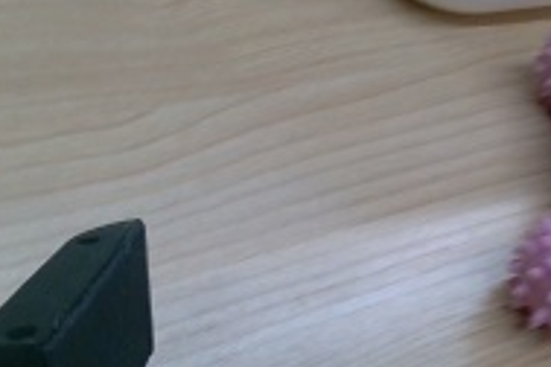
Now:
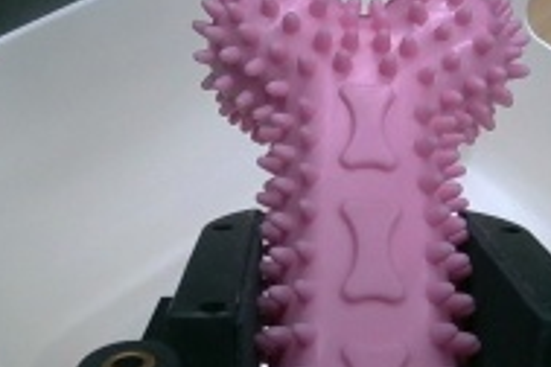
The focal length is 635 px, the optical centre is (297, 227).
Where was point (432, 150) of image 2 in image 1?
moved
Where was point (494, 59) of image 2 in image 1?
moved
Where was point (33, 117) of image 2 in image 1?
out of view
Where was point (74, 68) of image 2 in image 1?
out of view
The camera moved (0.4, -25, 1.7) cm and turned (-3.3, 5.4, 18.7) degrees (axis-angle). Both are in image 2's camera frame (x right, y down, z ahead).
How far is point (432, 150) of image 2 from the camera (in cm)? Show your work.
In image 1: it moved, so can't triangulate
Estimated depth ~ 8.6 cm
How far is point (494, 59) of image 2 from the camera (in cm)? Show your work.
In image 1: it moved, so can't triangulate
Estimated depth ~ 9.4 cm
